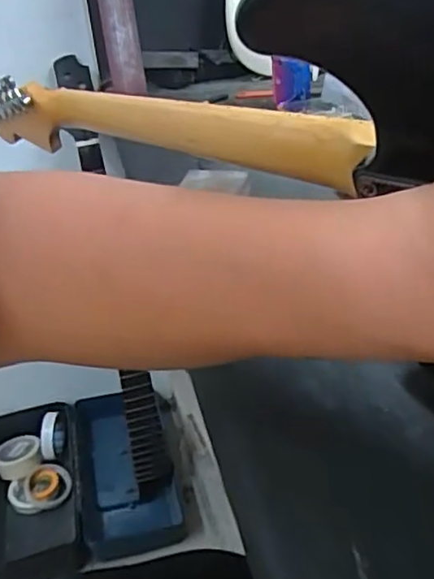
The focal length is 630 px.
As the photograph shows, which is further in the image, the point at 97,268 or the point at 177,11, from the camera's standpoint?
the point at 177,11

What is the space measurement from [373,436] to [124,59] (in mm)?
745

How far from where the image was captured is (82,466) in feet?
4.505

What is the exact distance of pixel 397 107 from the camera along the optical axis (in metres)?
0.354

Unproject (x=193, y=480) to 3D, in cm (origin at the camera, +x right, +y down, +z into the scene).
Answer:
(-4.7, 37.3, 132.8)

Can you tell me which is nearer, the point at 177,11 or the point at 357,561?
the point at 357,561

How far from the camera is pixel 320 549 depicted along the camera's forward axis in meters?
0.338

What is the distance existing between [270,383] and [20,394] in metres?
1.062

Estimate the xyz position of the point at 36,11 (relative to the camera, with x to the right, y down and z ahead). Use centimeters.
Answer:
(-30.5, -46.9, 100.7)

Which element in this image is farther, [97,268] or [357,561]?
[357,561]

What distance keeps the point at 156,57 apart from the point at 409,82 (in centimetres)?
76.6

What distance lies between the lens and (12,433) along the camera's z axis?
55.28 inches

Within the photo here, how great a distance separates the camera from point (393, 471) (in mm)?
367

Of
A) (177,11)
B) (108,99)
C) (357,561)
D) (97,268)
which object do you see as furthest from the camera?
(177,11)

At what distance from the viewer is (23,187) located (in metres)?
0.325

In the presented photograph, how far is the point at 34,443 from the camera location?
139.1 centimetres

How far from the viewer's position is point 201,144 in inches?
18.94

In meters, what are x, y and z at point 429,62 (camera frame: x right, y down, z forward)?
(0.107, -0.114, 0.305)

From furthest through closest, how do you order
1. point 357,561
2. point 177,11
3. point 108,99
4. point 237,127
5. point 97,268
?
point 177,11 > point 108,99 > point 237,127 > point 357,561 > point 97,268

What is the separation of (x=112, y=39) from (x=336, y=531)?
804mm

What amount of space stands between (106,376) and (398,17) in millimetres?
1228

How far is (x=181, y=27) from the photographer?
1.191 metres

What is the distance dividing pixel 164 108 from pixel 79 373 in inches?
38.24
